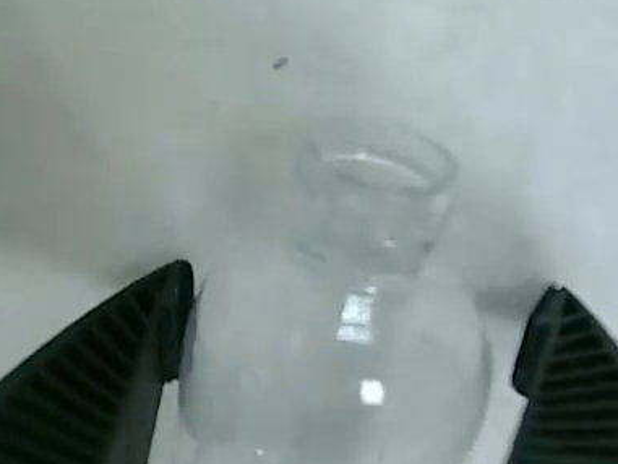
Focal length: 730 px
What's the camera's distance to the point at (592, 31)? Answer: The depth is 4.5 in.
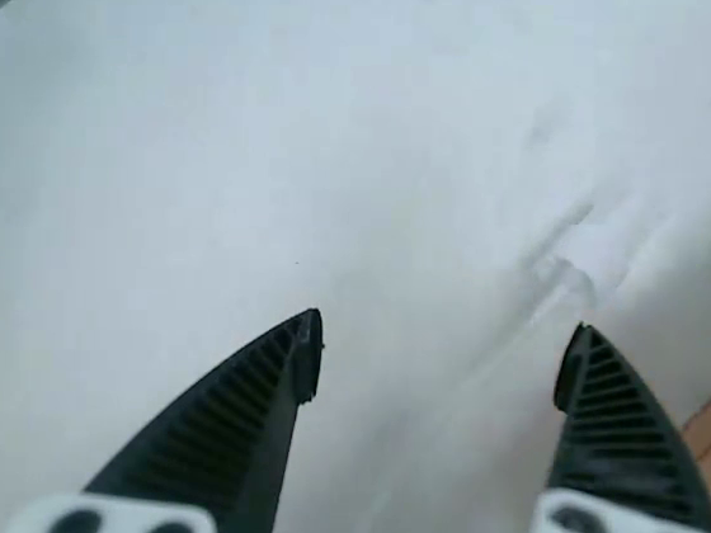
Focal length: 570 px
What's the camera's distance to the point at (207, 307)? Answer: The depth is 10.2 in.
